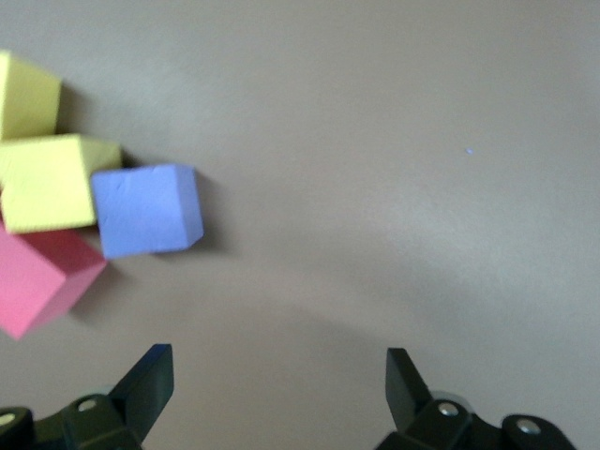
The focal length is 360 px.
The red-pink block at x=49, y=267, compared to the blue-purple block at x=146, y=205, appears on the left side in the image.
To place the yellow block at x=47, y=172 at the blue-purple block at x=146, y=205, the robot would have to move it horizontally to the right in the image.
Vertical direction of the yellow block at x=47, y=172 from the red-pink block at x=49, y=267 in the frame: up
